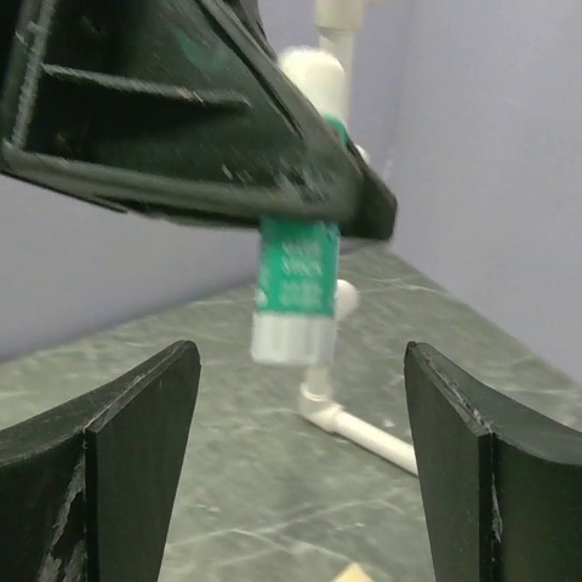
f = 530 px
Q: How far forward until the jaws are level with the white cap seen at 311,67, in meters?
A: 0.040
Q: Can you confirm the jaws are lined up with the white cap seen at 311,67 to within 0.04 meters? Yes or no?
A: no
